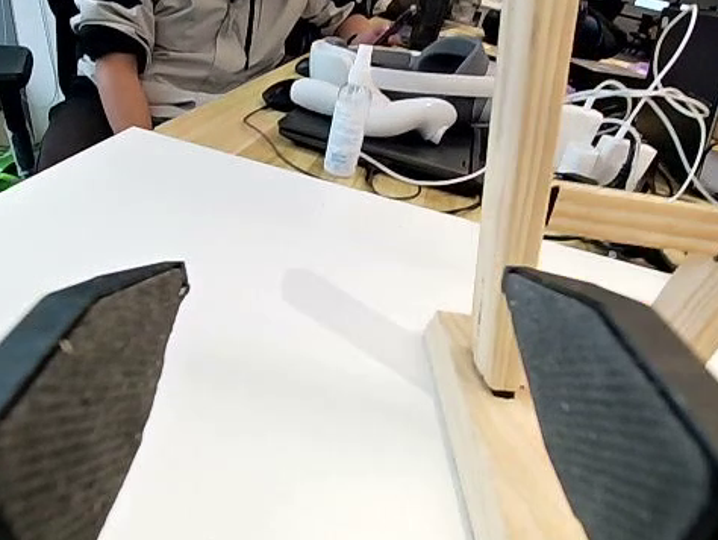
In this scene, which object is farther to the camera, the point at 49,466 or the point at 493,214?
the point at 493,214

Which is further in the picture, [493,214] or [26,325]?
[493,214]

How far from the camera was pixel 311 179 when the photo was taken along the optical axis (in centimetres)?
53.2

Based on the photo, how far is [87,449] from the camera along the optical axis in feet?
0.210

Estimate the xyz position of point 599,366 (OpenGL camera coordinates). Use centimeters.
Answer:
(3.4, -1.4, -6.6)

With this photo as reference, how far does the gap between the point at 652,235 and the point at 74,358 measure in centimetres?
23.1

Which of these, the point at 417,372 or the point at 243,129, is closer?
the point at 417,372

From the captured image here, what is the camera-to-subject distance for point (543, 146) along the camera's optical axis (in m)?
0.180

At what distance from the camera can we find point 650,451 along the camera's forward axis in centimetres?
5.6

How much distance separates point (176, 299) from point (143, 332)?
0.016 meters

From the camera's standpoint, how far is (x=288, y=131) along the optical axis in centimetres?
60.1

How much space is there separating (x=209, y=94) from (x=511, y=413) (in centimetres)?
89.2

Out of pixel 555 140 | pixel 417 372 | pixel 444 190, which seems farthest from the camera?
pixel 444 190

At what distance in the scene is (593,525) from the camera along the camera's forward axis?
0.220 feet

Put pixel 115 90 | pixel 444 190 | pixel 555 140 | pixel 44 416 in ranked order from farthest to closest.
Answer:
pixel 115 90
pixel 444 190
pixel 555 140
pixel 44 416

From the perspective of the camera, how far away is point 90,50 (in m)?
0.840

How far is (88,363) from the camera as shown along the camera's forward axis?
0.064 meters

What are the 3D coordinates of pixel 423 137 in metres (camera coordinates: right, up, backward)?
(0.084, 0.174, -0.602)

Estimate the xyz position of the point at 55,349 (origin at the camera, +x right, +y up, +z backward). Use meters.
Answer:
(-0.039, -0.010, -0.058)

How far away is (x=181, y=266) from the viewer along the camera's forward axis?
0.096 metres

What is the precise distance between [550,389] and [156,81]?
1.010 metres

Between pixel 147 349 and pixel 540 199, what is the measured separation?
15.8cm
